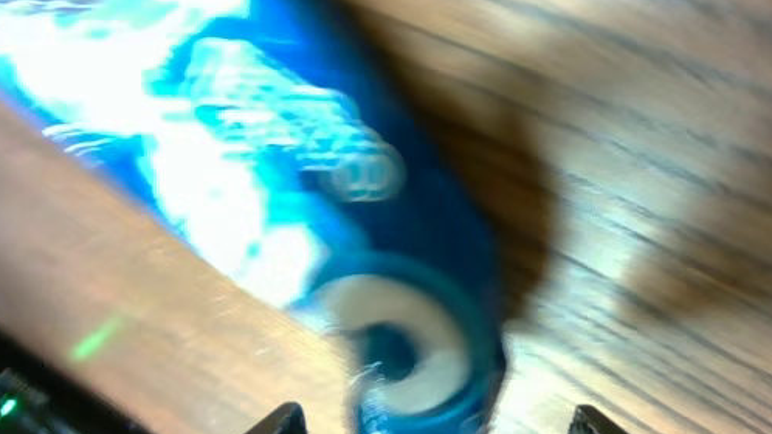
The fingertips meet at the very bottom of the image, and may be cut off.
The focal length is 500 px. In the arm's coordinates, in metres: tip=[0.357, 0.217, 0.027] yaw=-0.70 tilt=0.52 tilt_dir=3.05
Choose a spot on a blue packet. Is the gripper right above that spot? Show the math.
Blue packet: pixel (199, 79)
Going straight down, the gripper lands at: (438, 421)
Error right in the picture ≈ -0.047 m
Error up in the picture ≈ 0.056 m
Picture right, in the arm's axes = (cos(yaw), sin(yaw)) = (cos(-0.70), sin(-0.70)) = (0.765, -0.644)
Picture up, in the arm's axes = (-sin(yaw), cos(yaw)) = (0.644, 0.765)
Move = error right × picture right + error up × picture up = -0.047 × (0.765, -0.644) + 0.056 × (0.644, 0.765) = (0.000, 0.073) m
Goal = tip + move = (0.357, 0.217) + (0.000, 0.073) = (0.357, 0.290) m
Distance to move = √(0.000² + 0.073²) = 0.073 m
Lined up (within 0.02 m)? 0.073 ≥ 0.02, so no
